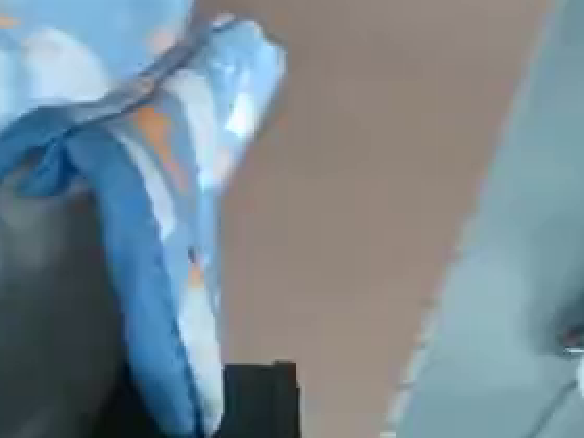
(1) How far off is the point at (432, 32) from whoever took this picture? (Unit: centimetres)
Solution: about 50.3 centimetres
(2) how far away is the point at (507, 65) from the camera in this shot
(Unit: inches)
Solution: about 21.4 inches
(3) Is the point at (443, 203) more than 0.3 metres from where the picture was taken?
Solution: yep
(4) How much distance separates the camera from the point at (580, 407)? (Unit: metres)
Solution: about 2.245 metres
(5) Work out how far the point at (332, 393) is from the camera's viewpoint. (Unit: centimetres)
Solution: about 61.6 centimetres
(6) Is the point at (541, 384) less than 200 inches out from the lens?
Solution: yep
